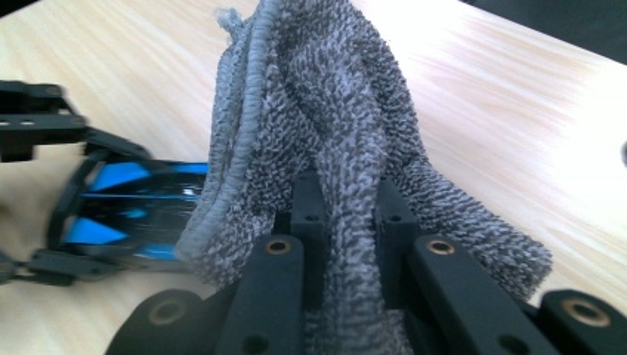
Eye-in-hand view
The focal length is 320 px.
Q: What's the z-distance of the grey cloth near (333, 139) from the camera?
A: Approx. 9.2 cm
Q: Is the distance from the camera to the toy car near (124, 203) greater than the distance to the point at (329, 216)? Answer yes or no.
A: Yes
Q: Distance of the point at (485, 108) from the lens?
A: Approx. 23.6 cm
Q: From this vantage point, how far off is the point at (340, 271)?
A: Approx. 7.4 cm
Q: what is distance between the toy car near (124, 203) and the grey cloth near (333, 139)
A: Approx. 14.0 cm
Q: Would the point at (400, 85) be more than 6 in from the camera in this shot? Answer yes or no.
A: No
